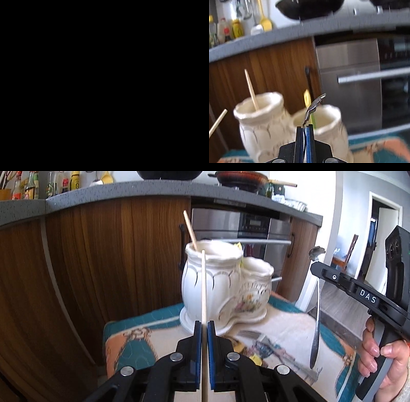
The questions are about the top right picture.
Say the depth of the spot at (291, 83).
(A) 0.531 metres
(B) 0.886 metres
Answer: A
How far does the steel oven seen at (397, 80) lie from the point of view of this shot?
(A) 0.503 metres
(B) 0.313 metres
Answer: A
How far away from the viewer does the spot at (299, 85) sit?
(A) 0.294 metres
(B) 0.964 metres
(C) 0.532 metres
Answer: C
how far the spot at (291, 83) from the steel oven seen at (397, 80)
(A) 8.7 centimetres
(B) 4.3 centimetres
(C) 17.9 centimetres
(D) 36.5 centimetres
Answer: D
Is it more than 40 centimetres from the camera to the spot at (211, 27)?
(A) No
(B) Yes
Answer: B
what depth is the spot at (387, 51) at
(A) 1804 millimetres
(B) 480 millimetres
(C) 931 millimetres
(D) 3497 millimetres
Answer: B
